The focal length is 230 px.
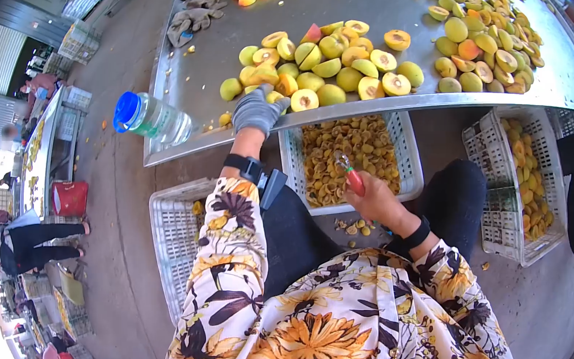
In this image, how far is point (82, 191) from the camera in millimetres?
1155

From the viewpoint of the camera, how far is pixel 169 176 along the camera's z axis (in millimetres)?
1042

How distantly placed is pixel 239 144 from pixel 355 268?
276 mm

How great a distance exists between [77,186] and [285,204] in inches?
65.74

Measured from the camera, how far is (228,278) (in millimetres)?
245

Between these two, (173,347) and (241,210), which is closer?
(173,347)

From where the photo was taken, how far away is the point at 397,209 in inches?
12.42

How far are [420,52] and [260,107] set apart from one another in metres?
0.43

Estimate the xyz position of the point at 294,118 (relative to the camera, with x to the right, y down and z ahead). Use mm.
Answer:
(15, -119, 424)

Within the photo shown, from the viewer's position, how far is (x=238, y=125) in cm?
36.2

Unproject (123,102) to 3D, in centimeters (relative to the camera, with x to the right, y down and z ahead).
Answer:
(-33.0, -16.3, 34.7)

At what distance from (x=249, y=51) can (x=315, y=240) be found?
0.48m

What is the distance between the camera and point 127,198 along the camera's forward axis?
3.623 feet

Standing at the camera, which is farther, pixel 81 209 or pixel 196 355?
pixel 81 209

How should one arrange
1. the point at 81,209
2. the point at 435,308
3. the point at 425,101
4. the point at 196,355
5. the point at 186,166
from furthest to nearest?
the point at 81,209 > the point at 186,166 > the point at 425,101 > the point at 435,308 > the point at 196,355

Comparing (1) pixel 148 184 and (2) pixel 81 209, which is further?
(2) pixel 81 209

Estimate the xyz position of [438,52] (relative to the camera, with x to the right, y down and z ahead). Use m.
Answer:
(0.382, -0.327, 0.405)

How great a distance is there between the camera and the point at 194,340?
16.5 cm

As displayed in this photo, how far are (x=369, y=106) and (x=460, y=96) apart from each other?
216mm

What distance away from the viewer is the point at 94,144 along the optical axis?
4.210ft

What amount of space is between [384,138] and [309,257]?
1.605 feet

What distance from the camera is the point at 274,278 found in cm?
42.8

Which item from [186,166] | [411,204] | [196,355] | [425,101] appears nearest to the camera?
[196,355]
